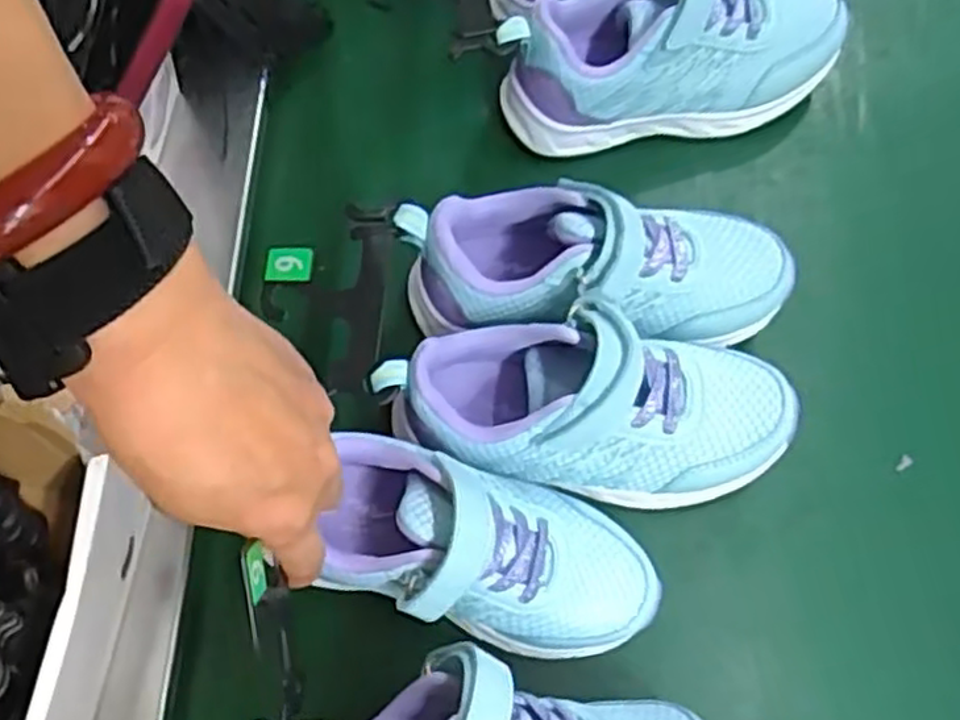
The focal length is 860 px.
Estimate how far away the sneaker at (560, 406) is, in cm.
39.3
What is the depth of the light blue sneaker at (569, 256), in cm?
40.9
